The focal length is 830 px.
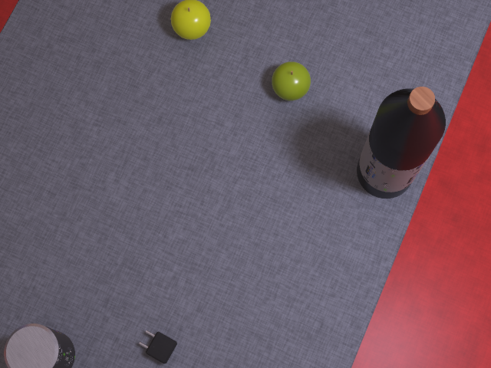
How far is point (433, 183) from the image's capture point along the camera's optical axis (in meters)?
1.990

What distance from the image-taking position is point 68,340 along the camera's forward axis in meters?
1.199

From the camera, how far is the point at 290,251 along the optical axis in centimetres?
124.9

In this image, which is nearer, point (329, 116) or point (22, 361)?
point (22, 361)

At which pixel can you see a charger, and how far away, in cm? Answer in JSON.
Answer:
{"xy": [159, 346], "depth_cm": 120.1}

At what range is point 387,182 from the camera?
1179mm

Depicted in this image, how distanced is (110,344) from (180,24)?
0.503m

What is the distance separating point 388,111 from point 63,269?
548mm

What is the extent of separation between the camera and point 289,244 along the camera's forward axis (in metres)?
1.252

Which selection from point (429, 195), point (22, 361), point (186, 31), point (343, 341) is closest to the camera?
point (22, 361)

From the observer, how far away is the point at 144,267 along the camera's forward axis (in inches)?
49.10

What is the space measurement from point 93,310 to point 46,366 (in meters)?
0.145

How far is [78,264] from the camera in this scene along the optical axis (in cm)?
125.1

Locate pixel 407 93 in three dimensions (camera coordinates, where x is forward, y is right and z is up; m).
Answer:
(1.023, 0.200, 0.111)

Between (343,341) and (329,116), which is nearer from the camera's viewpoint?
(343,341)

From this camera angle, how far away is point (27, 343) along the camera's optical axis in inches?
43.79

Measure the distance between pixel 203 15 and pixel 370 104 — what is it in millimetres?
298

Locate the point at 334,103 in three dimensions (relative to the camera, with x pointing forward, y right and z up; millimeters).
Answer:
(1310, 141, 128)
